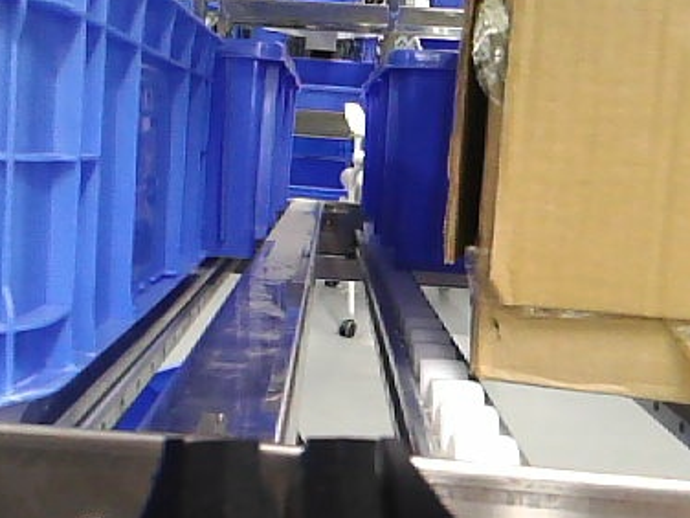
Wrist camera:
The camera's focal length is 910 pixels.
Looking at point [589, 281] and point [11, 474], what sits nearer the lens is point [11, 474].
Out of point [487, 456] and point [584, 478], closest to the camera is point [584, 478].
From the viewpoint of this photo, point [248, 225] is 73cm away.
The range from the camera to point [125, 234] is 40cm.
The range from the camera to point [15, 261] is 29cm.
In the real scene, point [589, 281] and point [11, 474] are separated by 25cm, point to point.
